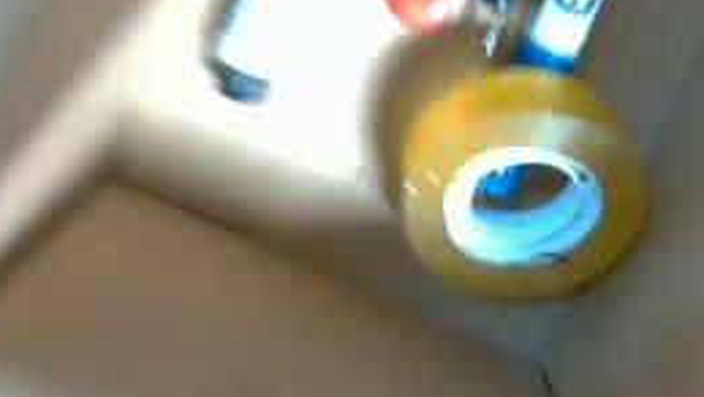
Can you tell whether the yellow tape roll located at <520, 118> is broader than 10 cm? No
